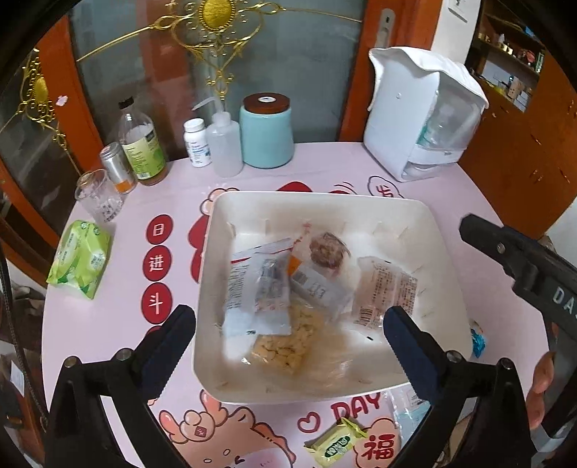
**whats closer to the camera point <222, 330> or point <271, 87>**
point <222, 330>

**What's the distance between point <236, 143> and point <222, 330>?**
31.3 cm

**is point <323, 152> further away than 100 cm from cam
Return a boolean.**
false

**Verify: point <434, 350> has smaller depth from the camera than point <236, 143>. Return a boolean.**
true

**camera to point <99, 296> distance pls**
25.9 cm

